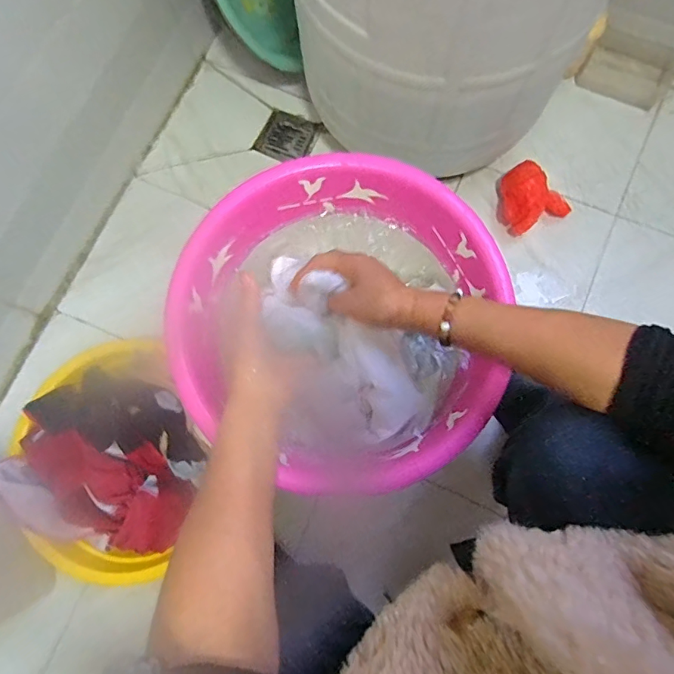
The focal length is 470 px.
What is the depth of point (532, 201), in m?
0.845
